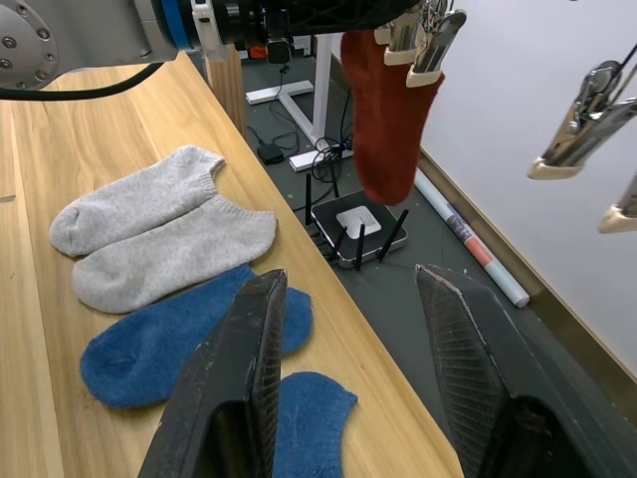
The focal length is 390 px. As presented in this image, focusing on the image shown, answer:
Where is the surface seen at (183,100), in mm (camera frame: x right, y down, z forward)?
(-188, -190, 537)

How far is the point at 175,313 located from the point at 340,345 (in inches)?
5.44

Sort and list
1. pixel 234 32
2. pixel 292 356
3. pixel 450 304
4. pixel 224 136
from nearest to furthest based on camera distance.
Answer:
pixel 450 304 → pixel 234 32 → pixel 292 356 → pixel 224 136

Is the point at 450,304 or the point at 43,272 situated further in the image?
the point at 43,272

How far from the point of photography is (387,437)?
0.278 metres

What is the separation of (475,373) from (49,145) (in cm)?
54.2

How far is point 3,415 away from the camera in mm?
271

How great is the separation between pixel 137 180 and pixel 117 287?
135 millimetres

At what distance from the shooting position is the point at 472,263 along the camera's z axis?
1196 millimetres

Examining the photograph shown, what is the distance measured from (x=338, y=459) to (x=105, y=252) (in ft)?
0.866

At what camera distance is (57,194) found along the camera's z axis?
40.9cm

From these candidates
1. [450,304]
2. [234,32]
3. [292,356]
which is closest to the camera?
[450,304]

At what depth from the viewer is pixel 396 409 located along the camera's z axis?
291 mm

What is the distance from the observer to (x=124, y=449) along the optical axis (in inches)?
10.33

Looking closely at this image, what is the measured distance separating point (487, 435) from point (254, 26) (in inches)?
9.36

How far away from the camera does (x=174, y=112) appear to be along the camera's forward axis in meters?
0.517

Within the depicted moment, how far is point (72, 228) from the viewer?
1.196 ft

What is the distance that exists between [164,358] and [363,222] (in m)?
0.976

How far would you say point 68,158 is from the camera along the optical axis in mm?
446

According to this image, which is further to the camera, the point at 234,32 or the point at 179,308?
the point at 179,308

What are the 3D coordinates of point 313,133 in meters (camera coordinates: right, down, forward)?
(-0.021, -0.382, 1.446)

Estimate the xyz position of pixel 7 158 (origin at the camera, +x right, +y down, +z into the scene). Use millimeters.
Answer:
(-359, -90, 441)
